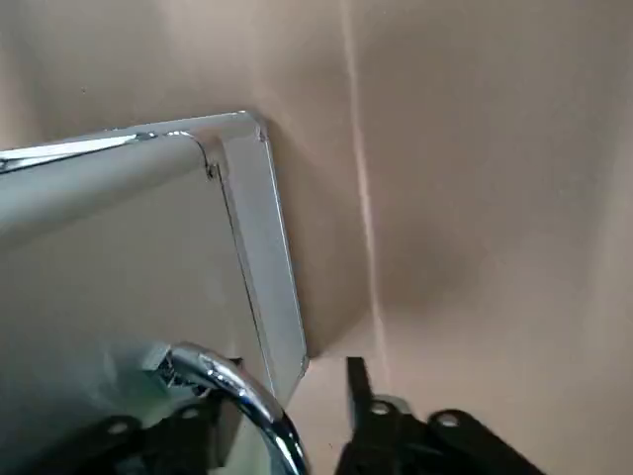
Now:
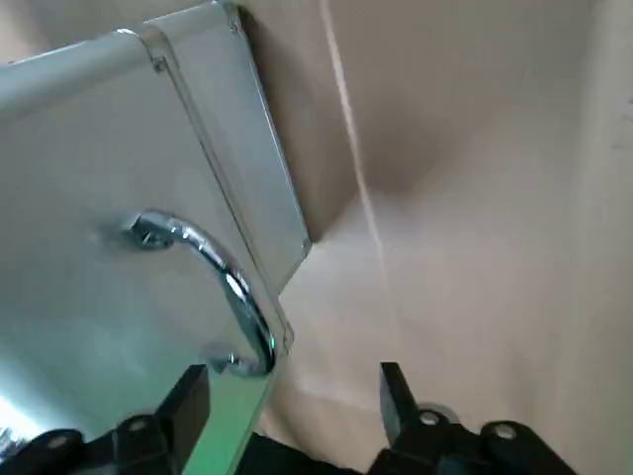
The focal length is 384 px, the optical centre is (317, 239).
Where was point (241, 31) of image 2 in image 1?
[267, 140]
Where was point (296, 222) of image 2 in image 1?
[297, 336]
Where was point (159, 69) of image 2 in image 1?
[211, 176]
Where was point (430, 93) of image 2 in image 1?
[456, 216]
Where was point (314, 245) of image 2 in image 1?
[311, 362]
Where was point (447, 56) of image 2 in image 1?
[475, 184]
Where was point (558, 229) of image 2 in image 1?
[581, 354]
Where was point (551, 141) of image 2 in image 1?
[574, 268]
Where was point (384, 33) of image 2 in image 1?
[414, 158]
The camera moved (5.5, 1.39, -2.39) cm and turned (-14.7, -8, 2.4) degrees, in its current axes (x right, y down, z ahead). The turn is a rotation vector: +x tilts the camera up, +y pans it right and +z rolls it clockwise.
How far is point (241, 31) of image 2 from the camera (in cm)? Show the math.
Same point in image 1: (267, 140)
Lens distortion: small
With the camera's turn undone = (267, 140) rotated by (14.7, 8, -2.4) degrees = (312, 28)
Disparity in x = 312 - 241 = 71 px
Pixels from centre = 312 - 317 = -5 px
Depth = (focal length * move right - pixels from centre * move ahead) / disparity = (384 * 5.5 - (-5) * (-2.39)) / 71 = (2112 - 11.95) / 71 = 2100.05 / 71 = 29.6 cm
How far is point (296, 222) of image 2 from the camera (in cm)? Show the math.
Same point in image 1: (297, 336)
Lens distortion: small
With the camera's turn undone = (297, 336) rotated by (14.7, 8, -2.4) degrees = (353, 235)
Disparity in x = 353 - 296 = 57 px
Pixels from centre = 353 - 317 = 36 px
Depth = (focal length * move right - pixels from centre * move ahead) / disparity = (384 * 5.5 - 36 * (-2.39)) / 57 = (2112 - (-86.04)) / 57 = 2198.04 / 57 = 38.6 cm
